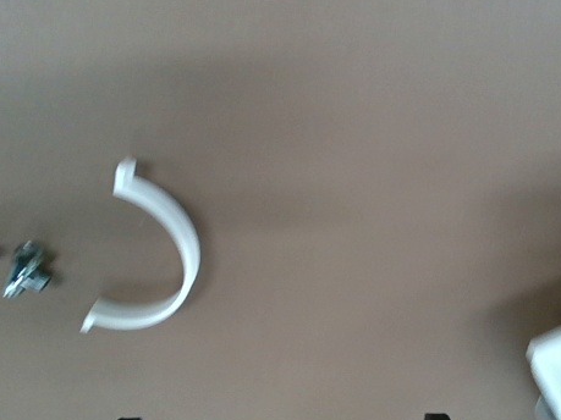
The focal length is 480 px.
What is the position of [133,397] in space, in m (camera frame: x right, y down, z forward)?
(-0.175, 0.224, 0.561)

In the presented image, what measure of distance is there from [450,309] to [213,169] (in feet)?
0.90

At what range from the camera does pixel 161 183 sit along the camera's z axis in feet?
1.48

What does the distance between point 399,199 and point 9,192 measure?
0.37 m

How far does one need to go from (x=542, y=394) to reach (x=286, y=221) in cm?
35.3

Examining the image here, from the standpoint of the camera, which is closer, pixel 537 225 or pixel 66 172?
pixel 537 225

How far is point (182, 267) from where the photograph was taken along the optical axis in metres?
0.48

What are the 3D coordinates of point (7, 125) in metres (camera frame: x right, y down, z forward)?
(-0.242, -0.074, 0.445)

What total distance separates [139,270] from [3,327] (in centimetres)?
18.6

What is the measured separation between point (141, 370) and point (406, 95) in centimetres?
41.3

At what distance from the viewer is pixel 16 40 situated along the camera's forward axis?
1.363 feet

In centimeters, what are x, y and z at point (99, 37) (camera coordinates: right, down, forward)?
(-14.6, -13.9, 40.6)

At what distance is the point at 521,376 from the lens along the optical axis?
49.1cm

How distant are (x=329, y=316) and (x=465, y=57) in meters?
0.28

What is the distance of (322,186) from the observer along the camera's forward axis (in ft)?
1.42

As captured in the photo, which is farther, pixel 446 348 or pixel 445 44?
pixel 446 348

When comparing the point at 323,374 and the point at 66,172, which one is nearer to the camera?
the point at 66,172

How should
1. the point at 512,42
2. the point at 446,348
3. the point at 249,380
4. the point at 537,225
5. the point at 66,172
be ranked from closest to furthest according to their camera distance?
1. the point at 512,42
2. the point at 537,225
3. the point at 66,172
4. the point at 446,348
5. the point at 249,380

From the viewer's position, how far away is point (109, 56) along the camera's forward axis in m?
0.41

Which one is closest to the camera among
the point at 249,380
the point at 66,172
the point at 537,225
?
the point at 537,225

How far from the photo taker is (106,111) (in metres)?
0.43

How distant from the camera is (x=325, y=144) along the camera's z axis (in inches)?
16.47

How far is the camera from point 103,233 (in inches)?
18.82
